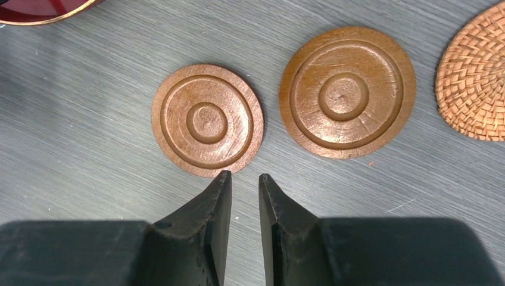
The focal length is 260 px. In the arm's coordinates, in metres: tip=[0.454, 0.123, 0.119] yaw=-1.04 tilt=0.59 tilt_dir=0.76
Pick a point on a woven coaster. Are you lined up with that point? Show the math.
Woven coaster: pixel (470, 80)
Spot straight below the gripper: (260, 136)
Gap right in the picture ≈ 0.163 m
Gap up in the picture ≈ 0.053 m
Picture right, in the arm's axes = (cos(yaw), sin(yaw)) = (cos(-1.04), sin(-1.04)) = (0.506, -0.862)
Picture up, in the arm's axes = (-sin(yaw), cos(yaw)) = (0.862, 0.506)
Move = gap right · picture right + gap up · picture up = 0.163 · (0.506, -0.862) + 0.053 · (0.862, 0.506) = (0.128, -0.114) m
New position = tip + move = (0.454, 0.123) + (0.128, -0.114) = (0.582, 0.009) m
Length of the move = √(0.128² + (-0.114)²) = 0.171 m
Lined up (within 0.02 m)? 0.171 ≥ 0.02, so no
